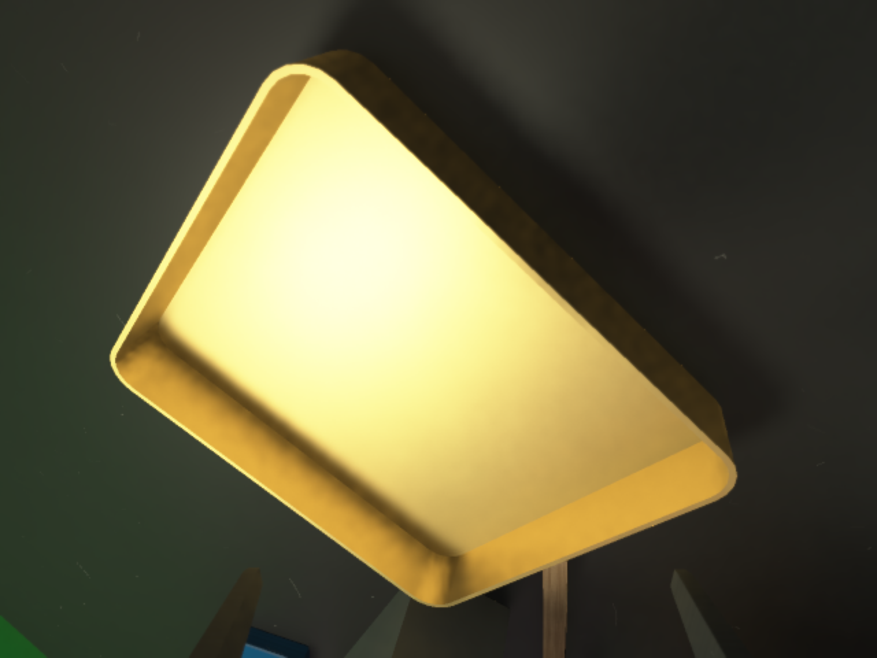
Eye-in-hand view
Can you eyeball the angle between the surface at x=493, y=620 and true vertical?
0°
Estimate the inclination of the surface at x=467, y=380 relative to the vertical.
90°
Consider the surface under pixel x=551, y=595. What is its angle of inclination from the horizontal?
0°
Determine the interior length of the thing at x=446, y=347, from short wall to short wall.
5.9 inches
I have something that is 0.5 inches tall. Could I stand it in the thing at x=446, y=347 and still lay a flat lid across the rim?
yes
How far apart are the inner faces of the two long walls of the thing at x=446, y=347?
5.1 inches
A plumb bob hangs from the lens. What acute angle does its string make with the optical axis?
37°
